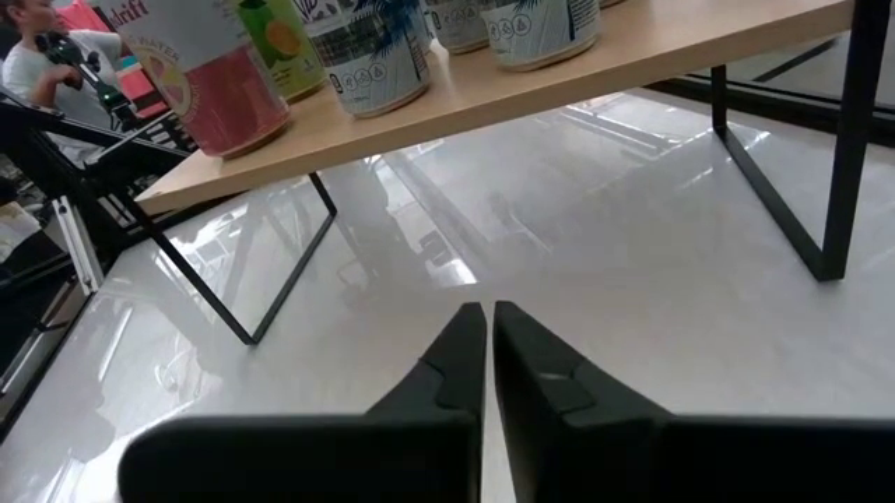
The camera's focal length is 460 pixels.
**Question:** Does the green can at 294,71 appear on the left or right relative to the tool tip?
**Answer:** left

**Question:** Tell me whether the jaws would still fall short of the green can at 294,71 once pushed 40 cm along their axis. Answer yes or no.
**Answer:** no

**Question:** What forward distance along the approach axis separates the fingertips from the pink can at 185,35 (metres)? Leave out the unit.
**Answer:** 0.182

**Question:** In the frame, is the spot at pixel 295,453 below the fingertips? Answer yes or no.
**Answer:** yes

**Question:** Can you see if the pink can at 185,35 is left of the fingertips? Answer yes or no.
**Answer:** yes

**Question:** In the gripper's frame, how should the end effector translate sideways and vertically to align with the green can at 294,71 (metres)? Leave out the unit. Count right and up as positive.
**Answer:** -0.132, 0.063

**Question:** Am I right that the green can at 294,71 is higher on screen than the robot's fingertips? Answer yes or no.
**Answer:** yes

